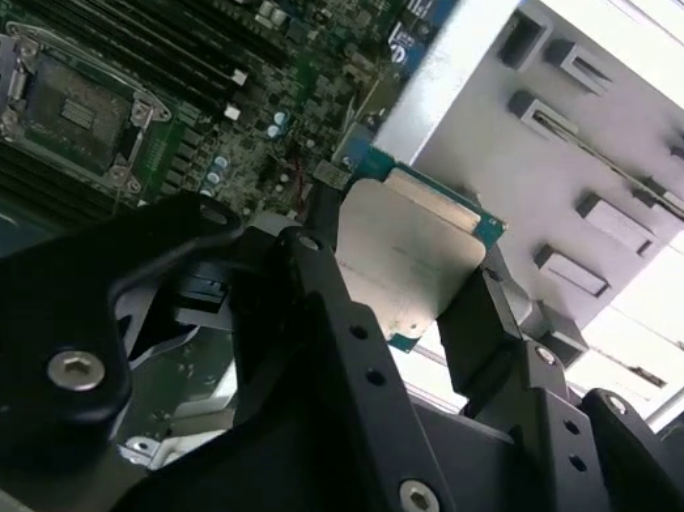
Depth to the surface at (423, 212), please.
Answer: about 137 mm
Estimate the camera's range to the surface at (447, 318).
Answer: about 148 mm
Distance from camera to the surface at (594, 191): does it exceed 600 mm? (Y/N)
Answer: N
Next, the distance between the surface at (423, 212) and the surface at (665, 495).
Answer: about 82 mm
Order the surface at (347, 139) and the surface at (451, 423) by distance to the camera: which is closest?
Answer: the surface at (451, 423)
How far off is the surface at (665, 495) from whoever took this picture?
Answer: about 88 mm
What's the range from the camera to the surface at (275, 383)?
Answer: about 92 mm
